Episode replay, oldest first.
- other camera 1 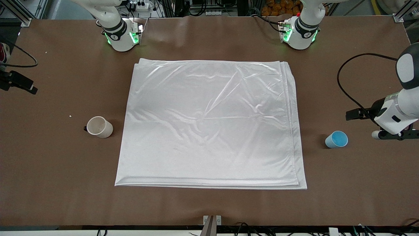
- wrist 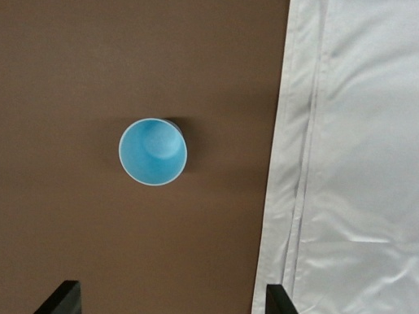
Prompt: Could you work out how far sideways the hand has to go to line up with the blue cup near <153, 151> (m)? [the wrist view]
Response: left 0.045

